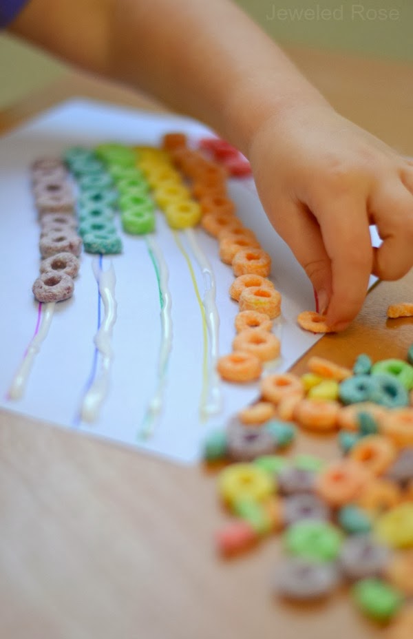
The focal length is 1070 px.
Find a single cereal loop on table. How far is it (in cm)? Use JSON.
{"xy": [341, 481], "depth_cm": 27.3}
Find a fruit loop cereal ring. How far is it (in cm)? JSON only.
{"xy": [305, 580], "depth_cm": 25.2}
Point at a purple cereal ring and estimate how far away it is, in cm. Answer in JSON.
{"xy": [60, 244], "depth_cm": 38.5}
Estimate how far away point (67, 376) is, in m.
0.32
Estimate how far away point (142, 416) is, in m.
0.30
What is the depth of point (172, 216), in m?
0.41
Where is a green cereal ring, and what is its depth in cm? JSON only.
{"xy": [314, 540], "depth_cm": 26.1}
